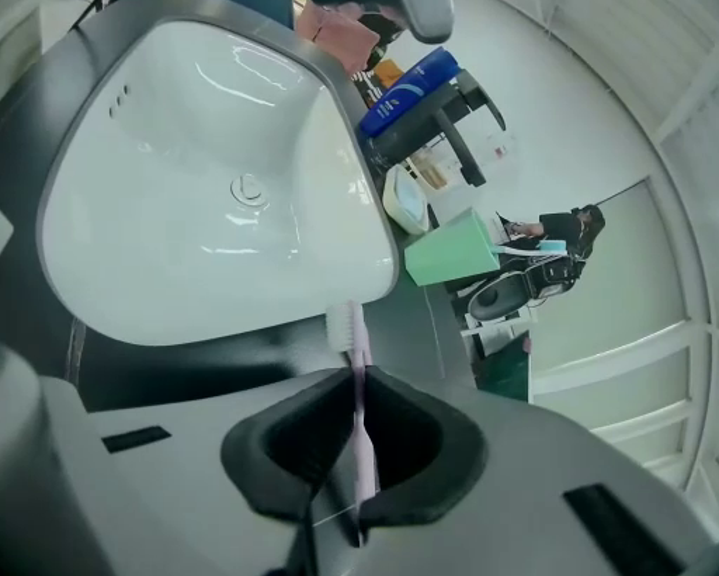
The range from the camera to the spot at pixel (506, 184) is 188.9cm.
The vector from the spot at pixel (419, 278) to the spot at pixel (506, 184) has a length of 251.9cm.
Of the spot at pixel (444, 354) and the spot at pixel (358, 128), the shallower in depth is the spot at pixel (444, 354).
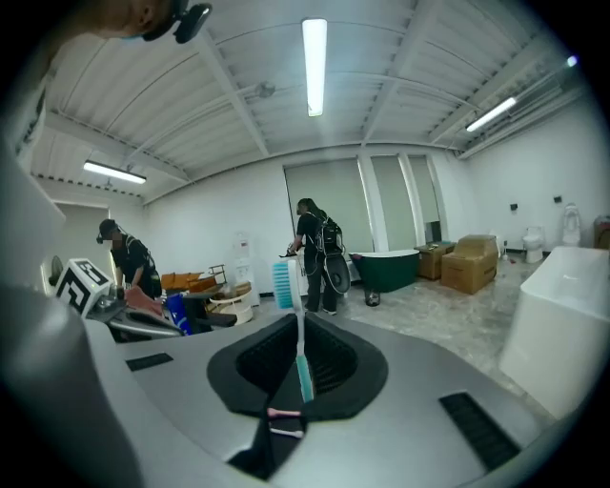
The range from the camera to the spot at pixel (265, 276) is 266.4cm.
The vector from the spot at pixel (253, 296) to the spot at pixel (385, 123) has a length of 394.3cm.
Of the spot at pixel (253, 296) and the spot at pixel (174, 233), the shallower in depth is the spot at pixel (253, 296).
